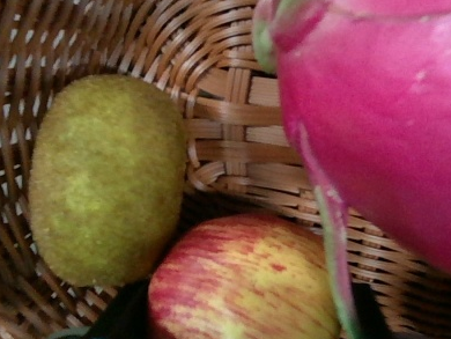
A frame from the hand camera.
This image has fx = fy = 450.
### Before I do anything, I need to know how wide the kiwi is.
43mm

### Could you tell me how long the kiwi is in the real world?
64mm

### How far is the kiwi from where the picture was taken?
120mm

### Compute the depth of the apple in camera coordinates.
123mm

